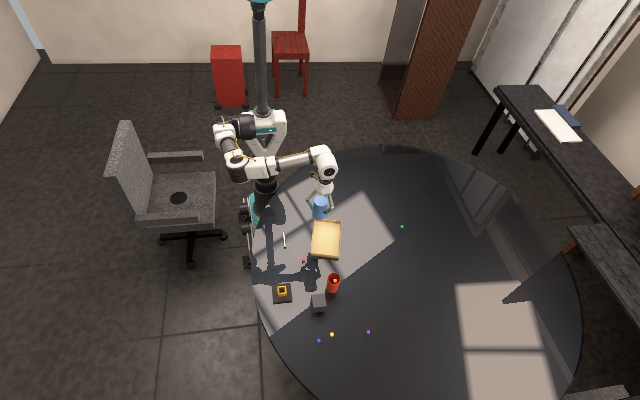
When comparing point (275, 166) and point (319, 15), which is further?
point (319, 15)

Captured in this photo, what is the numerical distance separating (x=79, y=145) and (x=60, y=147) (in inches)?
5.96

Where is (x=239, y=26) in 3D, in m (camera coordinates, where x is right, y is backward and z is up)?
(-0.892, -3.914, 1.923)

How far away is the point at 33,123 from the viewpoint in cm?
330.0

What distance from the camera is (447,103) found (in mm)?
4066

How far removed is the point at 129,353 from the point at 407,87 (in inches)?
124.24

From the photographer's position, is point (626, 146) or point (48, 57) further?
point (48, 57)

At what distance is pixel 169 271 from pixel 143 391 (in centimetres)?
75.7

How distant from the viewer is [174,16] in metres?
3.730

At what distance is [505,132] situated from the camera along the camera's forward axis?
381.5 cm

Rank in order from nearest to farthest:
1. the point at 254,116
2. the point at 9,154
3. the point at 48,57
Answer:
the point at 254,116 → the point at 9,154 → the point at 48,57

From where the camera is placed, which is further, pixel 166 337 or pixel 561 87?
pixel 561 87

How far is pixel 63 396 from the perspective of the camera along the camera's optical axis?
1.970 meters

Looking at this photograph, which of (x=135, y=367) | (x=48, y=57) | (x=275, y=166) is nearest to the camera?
(x=275, y=166)

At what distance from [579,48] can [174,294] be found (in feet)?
12.300

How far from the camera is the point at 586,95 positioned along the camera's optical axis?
2.970m

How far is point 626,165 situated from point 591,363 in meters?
1.941

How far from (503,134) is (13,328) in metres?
4.438

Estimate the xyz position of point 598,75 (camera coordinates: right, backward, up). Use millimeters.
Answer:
(2224, -2819, 994)

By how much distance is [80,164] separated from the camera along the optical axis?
9.958 ft

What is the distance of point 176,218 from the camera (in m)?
2.001

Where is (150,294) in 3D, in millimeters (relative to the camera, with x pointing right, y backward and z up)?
(-1139, -2374, -635)

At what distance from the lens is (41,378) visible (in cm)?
201.5
